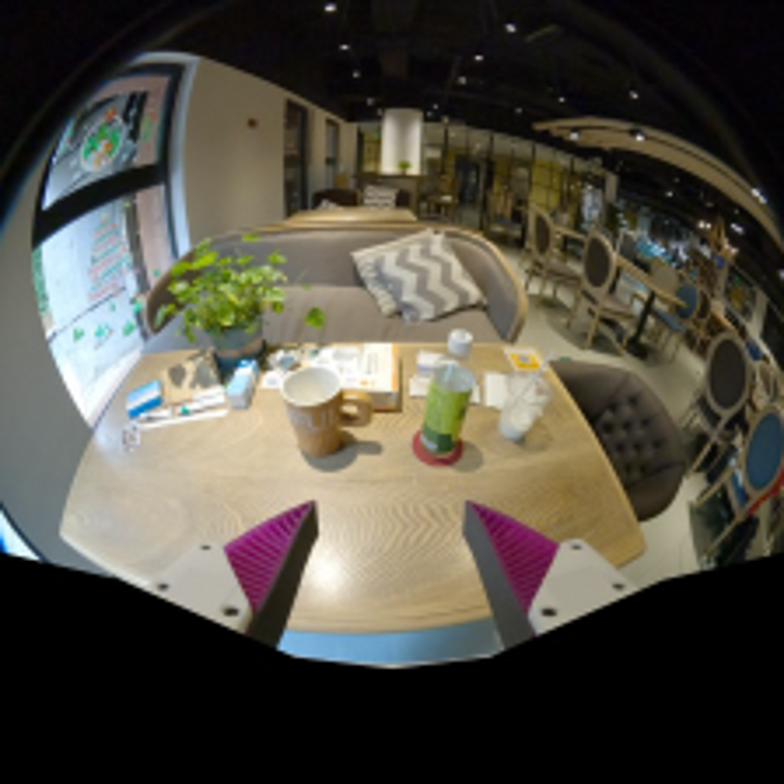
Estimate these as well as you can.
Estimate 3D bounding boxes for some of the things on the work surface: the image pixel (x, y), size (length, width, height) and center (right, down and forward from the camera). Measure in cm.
1. brown mug: [313, 397]; [13.0, 9.0, 12.4]; [-10.3, 3.5, 47.5] cm

